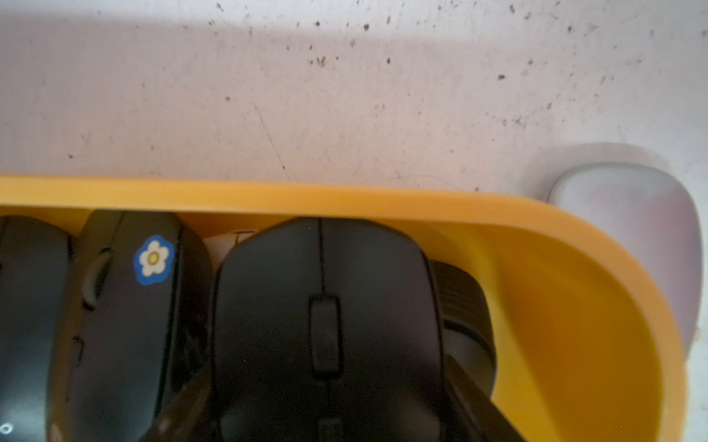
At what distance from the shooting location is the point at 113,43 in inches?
4.39

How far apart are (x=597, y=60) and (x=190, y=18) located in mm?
162

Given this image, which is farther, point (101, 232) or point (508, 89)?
point (508, 89)

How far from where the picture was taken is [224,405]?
0.234 feet

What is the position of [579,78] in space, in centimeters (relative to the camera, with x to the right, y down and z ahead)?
(9.0, -5.4, 12.3)

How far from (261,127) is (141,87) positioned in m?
0.051

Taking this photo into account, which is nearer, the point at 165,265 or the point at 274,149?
the point at 165,265

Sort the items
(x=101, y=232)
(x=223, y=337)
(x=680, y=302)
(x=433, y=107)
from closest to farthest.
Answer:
(x=223, y=337)
(x=101, y=232)
(x=433, y=107)
(x=680, y=302)

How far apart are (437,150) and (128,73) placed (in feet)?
0.424

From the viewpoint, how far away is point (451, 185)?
0.425 ft

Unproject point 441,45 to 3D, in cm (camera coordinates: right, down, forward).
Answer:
(3.4, -6.5, 11.8)

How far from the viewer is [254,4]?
0.111 meters

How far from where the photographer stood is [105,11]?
0.358ft

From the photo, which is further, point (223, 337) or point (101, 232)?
point (101, 232)

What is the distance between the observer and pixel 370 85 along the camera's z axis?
0.393 ft

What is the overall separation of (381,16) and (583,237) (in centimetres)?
9.9

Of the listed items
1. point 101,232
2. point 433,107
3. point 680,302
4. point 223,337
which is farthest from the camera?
point 680,302

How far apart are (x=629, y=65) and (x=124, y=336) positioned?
201mm

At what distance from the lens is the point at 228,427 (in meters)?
0.071

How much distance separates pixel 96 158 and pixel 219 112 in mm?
56

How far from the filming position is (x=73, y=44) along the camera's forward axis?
111 millimetres

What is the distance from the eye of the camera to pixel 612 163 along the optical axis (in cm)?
12.6

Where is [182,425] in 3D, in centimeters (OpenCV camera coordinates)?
(-3.8, 4.2, 6.7)
